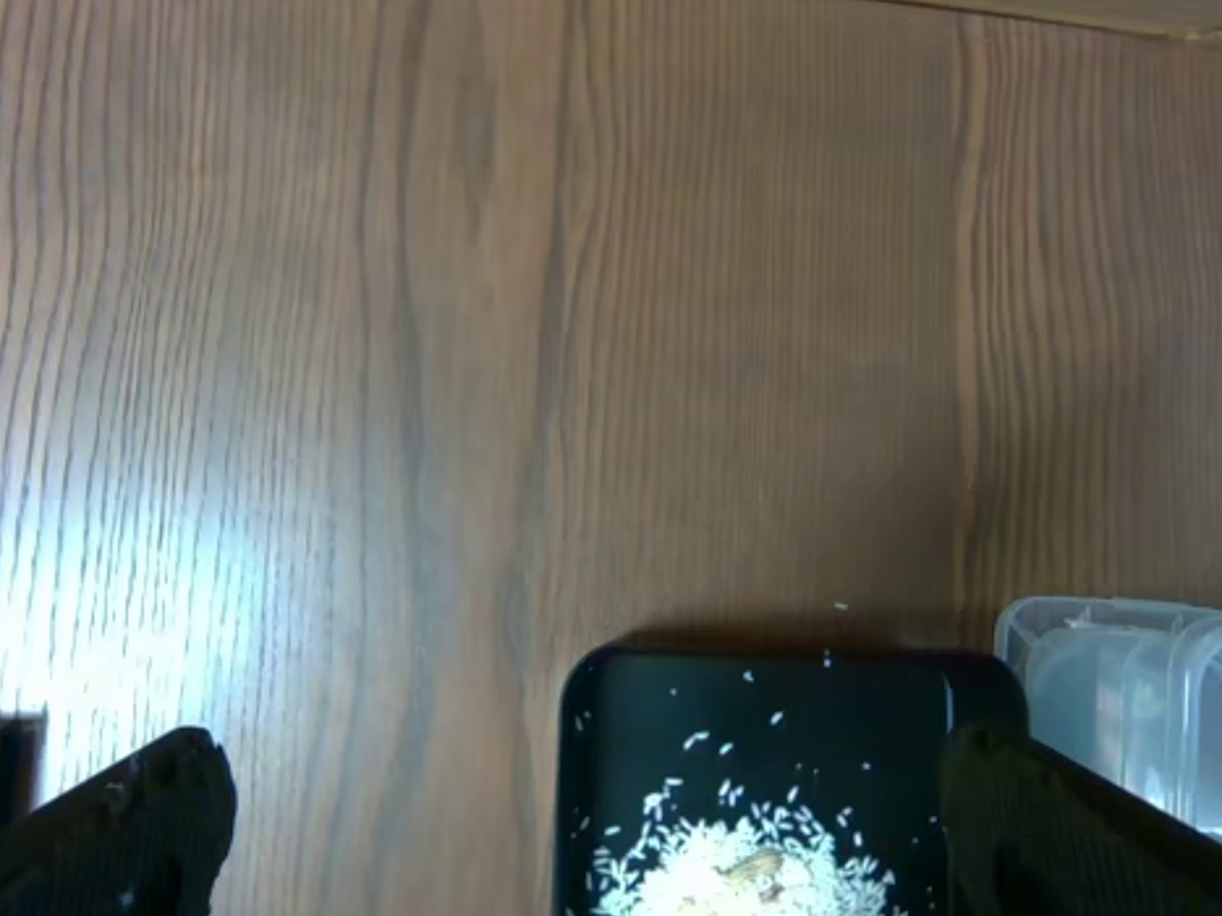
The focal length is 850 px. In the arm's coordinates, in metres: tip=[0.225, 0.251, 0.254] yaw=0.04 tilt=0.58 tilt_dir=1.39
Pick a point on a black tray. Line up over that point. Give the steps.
Black tray: pixel (872, 707)
Where the gripper would land: (487, 619)
Gap right in the image ≈ 0.169 m
Gap up in the image ≈ -0.038 m
Image right, in the arm's axes = (cos(yaw), sin(yaw)) = (cos(0.04), sin(0.04)) = (0.999, 0.040)
Image up, in the arm's axes = (-sin(yaw), cos(yaw)) = (-0.040, 0.999)
Move = gap right * image right + gap up * image up = 0.169 * (0.999, 0.040) + (-0.038) * (-0.040, 0.999) = (0.170, -0.031) m
Target = tip + move = (0.225, 0.251) + (0.170, -0.031) = (0.395, 0.220) m
Length of the move = sqrt(0.170^2 + (-0.031)^2) = 0.173 m
Lined up before moving (within 0.02 m)? 0.173 >= 0.02, so no
